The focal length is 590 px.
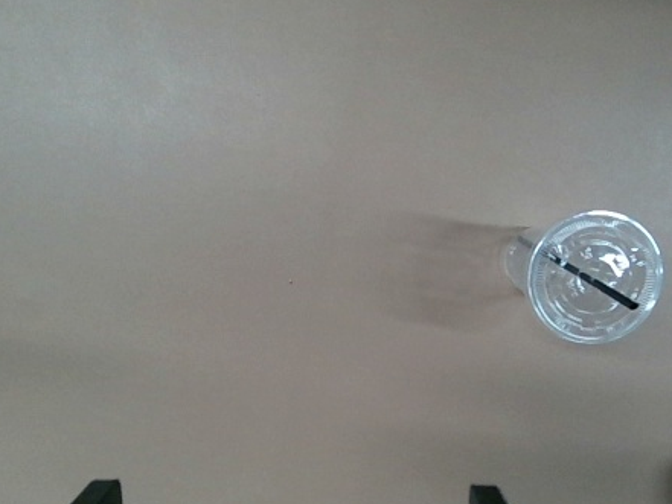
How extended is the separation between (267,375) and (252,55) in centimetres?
30.5

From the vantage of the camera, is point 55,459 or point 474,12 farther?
point 55,459

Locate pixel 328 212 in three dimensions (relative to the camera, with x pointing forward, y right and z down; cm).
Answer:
(56.5, -0.7, -3.7)

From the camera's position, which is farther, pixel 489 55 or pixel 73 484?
pixel 73 484

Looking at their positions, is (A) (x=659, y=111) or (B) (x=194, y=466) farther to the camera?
(B) (x=194, y=466)

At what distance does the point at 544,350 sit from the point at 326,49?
0.355 meters

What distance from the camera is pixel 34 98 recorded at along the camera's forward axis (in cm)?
56.2

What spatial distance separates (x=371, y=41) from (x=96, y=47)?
0.835 feet

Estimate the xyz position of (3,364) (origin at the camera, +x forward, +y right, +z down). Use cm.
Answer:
(58.3, -33.2, 11.3)

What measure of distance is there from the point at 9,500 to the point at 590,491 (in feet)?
1.957

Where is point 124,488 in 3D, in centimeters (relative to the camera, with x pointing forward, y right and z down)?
(59.1, -21.7, 24.2)

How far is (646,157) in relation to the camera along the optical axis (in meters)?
0.555

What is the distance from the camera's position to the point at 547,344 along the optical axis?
0.571 metres

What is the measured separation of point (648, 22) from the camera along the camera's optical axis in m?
0.546

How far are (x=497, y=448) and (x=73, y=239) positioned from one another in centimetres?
46.5

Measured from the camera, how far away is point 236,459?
0.586 metres

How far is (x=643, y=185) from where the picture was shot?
0.557m

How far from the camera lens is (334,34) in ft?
1.812

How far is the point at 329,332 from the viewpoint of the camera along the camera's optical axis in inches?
22.60

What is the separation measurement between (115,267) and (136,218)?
0.052m

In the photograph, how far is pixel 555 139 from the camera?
1.824 ft
